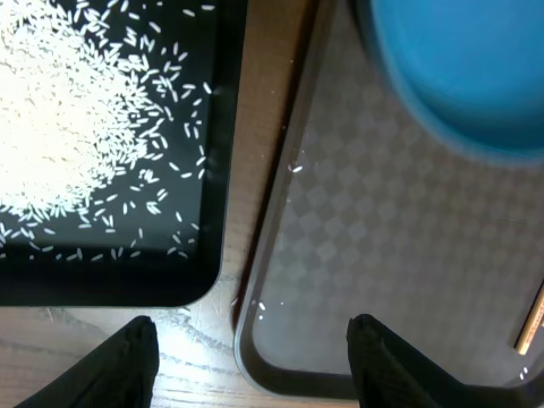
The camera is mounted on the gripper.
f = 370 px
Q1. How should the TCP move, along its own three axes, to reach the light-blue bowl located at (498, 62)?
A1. Right: 16.4cm, up: 5.0cm and forward: 18.6cm

